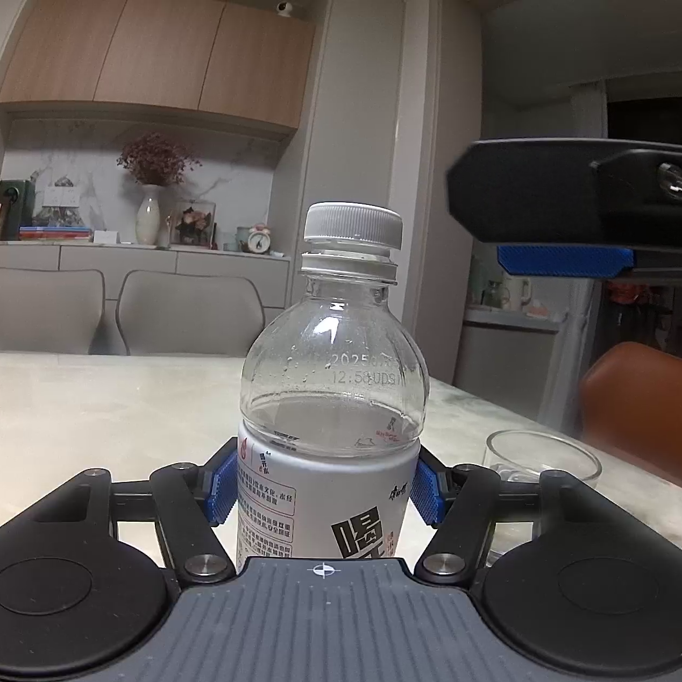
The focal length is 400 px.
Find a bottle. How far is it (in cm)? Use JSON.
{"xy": [331, 408], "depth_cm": 9.8}
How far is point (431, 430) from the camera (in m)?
0.462
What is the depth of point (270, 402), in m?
0.103
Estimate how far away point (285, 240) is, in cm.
153.2
